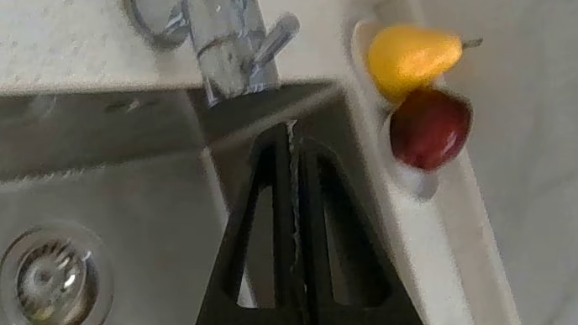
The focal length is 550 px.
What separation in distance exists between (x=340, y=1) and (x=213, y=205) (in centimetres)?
28.1

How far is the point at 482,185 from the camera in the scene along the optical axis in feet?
2.09

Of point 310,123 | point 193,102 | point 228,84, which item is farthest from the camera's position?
point 310,123

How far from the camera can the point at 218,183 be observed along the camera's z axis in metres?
0.68

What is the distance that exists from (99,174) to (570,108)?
0.49 m

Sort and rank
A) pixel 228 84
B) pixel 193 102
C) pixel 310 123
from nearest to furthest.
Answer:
pixel 228 84 → pixel 193 102 → pixel 310 123

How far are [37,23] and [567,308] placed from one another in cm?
58.1

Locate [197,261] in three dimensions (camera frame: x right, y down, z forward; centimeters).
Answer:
(-10.7, 11.6, 63.0)

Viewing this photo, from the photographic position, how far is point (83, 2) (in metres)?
0.33

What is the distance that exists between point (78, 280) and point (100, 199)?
0.290 feet

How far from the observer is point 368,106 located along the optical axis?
59.5 centimetres

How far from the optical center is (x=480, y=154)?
2.080 ft

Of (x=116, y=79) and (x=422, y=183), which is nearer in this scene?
(x=116, y=79)

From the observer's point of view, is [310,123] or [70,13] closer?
[70,13]

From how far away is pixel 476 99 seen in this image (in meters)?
0.63

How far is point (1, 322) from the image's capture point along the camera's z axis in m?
0.44

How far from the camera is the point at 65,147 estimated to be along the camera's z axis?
43.7 centimetres

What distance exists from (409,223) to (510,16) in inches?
9.58

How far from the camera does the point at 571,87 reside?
57.5 centimetres

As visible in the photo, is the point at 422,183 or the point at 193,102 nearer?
the point at 193,102

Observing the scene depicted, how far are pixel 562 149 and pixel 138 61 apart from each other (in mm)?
447

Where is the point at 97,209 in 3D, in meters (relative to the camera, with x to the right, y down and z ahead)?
(-0.199, 0.049, 0.548)

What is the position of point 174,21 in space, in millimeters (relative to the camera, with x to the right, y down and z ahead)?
(-76, -93, 354)
